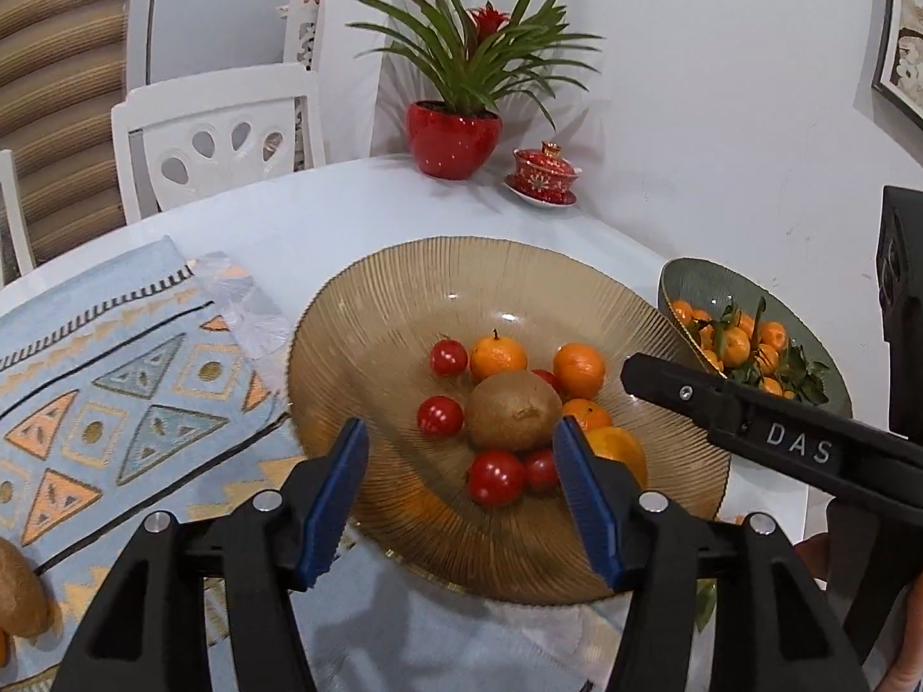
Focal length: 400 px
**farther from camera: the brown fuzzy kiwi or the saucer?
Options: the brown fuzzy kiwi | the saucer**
the saucer

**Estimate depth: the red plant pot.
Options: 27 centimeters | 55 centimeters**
55 centimeters

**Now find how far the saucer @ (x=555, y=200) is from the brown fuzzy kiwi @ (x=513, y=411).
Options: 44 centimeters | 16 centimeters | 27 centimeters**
44 centimeters

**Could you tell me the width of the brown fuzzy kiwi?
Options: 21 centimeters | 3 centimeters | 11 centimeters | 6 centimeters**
6 centimeters

